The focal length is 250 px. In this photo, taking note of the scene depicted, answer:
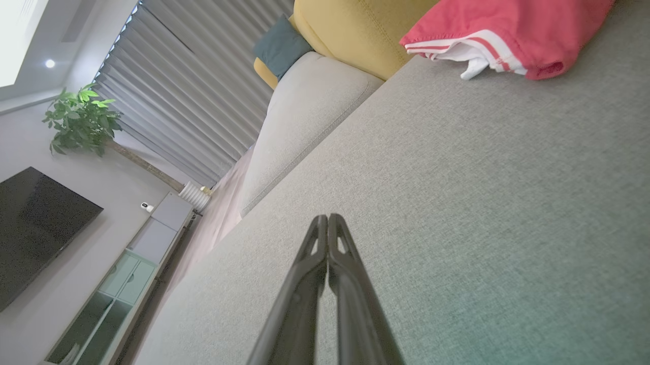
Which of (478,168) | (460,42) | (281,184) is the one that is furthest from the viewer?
(281,184)

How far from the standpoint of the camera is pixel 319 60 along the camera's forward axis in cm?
138.2

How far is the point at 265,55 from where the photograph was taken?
248.2 cm

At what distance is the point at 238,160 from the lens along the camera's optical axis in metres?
3.97

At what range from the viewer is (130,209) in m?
2.85

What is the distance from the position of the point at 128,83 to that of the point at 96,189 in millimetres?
1606

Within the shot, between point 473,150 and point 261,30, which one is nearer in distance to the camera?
point 473,150

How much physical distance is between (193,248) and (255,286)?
2.58 meters

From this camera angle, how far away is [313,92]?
85.6cm

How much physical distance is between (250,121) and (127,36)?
1.77 metres

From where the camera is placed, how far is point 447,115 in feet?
0.73

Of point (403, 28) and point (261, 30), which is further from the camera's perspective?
point (261, 30)

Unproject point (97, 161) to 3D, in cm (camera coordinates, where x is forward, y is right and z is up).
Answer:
(289.4, -271.0, 49.2)

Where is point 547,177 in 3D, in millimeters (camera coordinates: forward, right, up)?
(139, 127, 15)

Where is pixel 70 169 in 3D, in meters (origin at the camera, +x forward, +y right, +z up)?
(2.597, -2.752, 0.365)

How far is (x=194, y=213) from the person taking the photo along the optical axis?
3323 mm

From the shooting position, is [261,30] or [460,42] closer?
[460,42]

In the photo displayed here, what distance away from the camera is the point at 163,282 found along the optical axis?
2.48 metres

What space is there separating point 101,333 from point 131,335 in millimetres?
254

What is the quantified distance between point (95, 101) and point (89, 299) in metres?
2.35

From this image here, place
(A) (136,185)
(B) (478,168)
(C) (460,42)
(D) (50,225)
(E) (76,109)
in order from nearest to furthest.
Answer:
(B) (478,168)
(C) (460,42)
(D) (50,225)
(E) (76,109)
(A) (136,185)

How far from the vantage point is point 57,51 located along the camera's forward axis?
271.8cm

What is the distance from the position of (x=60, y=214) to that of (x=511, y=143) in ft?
10.73
